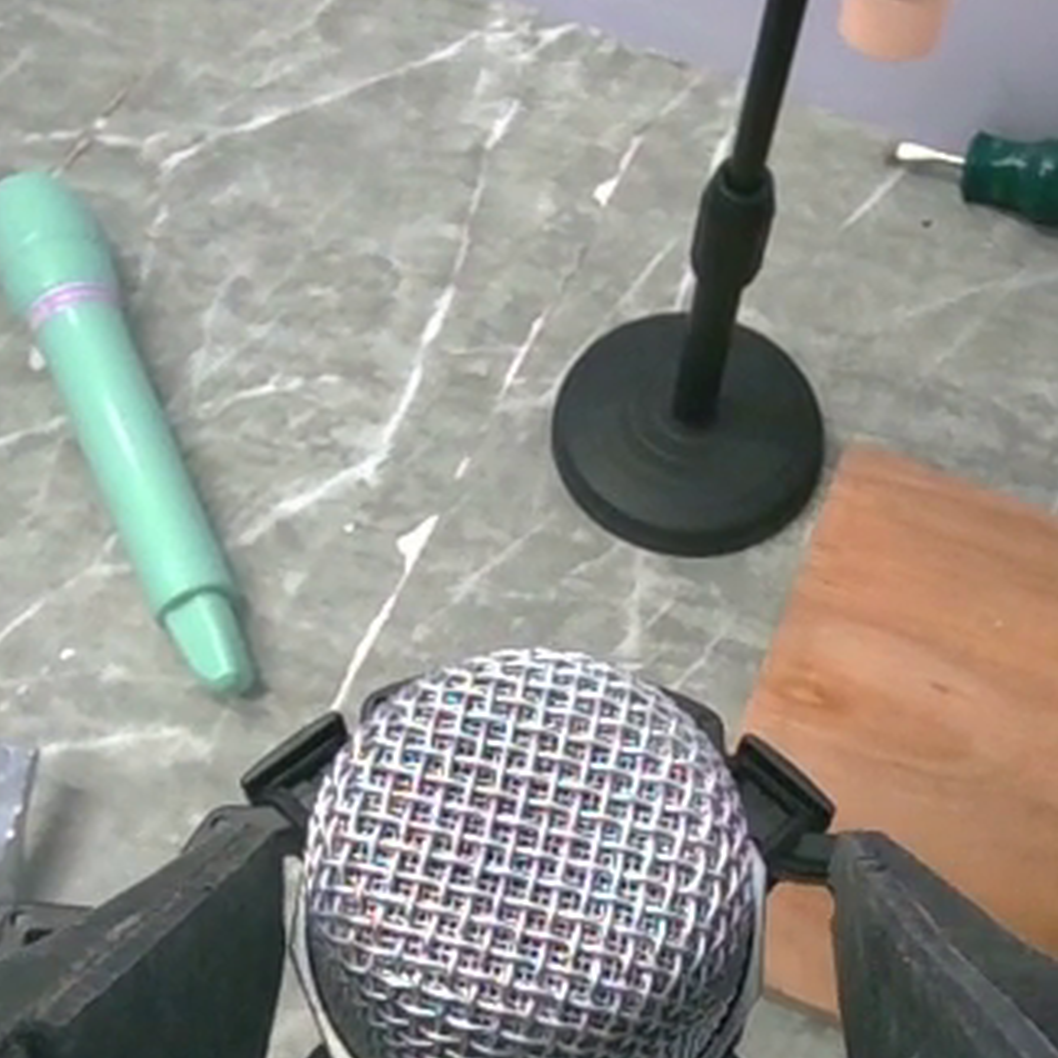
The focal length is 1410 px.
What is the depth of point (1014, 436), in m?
0.589
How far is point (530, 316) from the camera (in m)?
0.598
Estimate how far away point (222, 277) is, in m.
0.597
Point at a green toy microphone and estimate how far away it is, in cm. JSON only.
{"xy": [56, 270], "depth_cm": 54.4}
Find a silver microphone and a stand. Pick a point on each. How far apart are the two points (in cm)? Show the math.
Silver microphone: at (533, 877), depth ≈ 13.5 cm
Stand: at (686, 426), depth ≈ 55.8 cm
Gap in the image plane ≈ 12.5 cm
Depth gap = 55.8 - 13.5 = 42.3 cm
Distance = √(gap in the image plane² + depth gap²) = √(12.5² + 42.3²) = 44.1 cm
